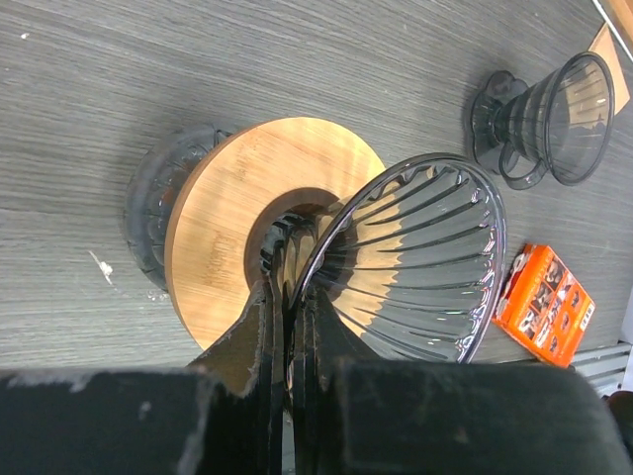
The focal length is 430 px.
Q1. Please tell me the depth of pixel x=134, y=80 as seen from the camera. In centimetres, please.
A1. 23.6

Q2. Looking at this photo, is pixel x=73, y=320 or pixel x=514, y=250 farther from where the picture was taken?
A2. pixel x=514, y=250

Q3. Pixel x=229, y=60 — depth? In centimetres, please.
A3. 26.4

